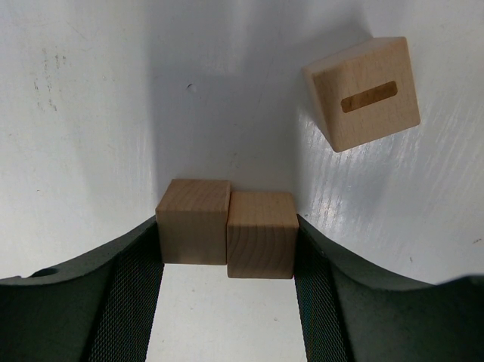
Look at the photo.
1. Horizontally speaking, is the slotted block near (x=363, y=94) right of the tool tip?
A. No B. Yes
B. Yes
